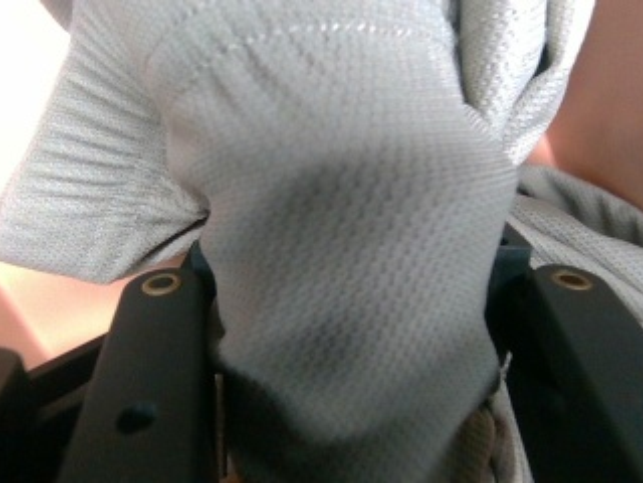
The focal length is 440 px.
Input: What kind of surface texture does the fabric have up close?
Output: A fine, dimpled weave
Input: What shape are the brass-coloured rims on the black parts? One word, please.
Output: Round
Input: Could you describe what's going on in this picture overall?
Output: A piece of grey textured fabric is bunched up close to the camera, with a line of stitching near the top. Black gripper parts sit on either side of it near the bottom. The background is a plain pinkish-orange, with a bright patch at the upper left.
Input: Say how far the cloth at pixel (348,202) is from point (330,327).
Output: About 1.9 centimetres, straight-line.
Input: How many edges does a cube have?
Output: Twelve edges
